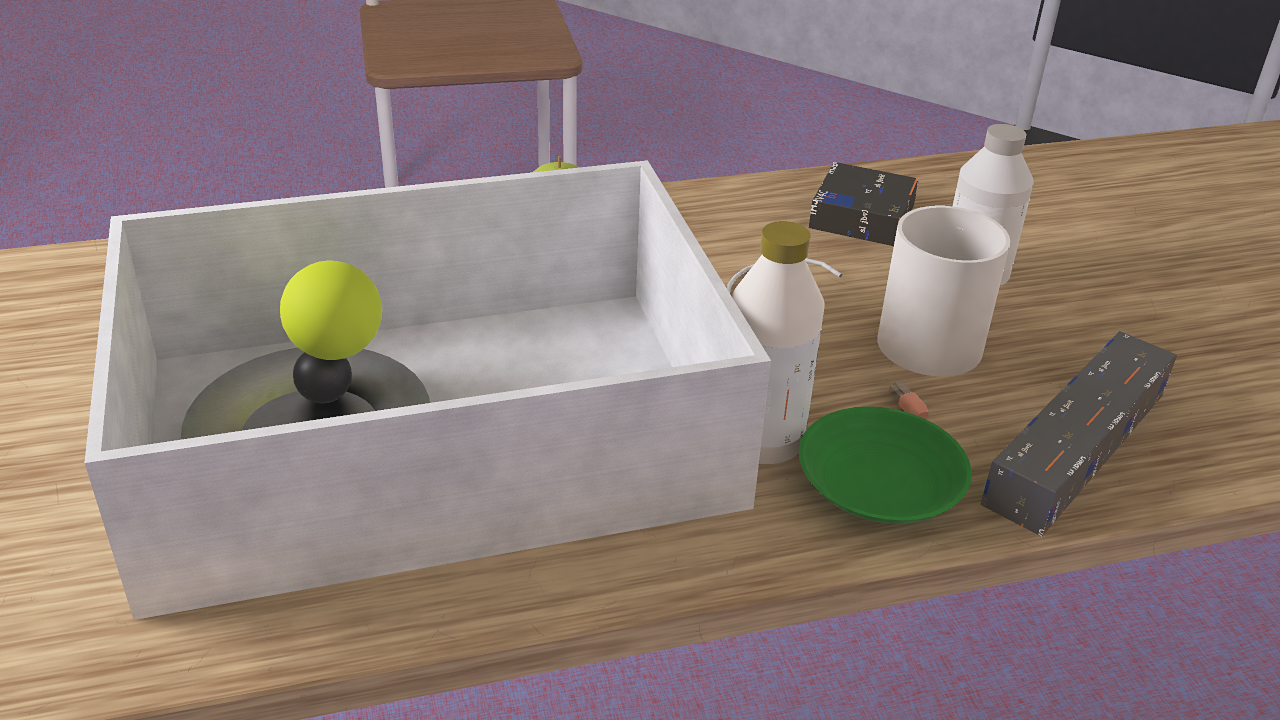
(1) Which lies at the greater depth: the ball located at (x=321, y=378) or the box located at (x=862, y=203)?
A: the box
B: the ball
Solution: A
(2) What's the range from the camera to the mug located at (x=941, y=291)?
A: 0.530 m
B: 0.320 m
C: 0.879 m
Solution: C
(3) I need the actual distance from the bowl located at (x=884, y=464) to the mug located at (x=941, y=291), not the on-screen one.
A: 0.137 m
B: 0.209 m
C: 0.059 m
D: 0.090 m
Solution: A
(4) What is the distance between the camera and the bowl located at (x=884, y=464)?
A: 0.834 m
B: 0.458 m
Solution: A
